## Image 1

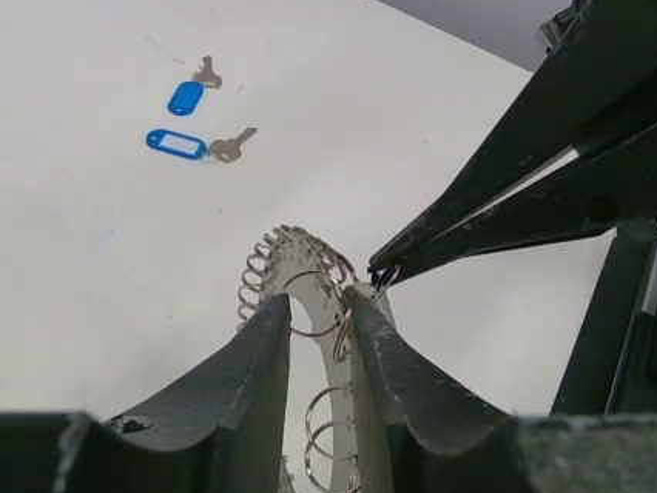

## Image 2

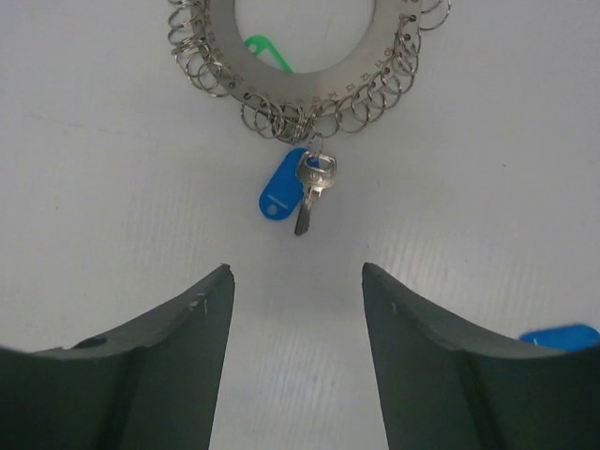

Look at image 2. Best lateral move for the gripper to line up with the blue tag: right.
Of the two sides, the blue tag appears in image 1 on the left.
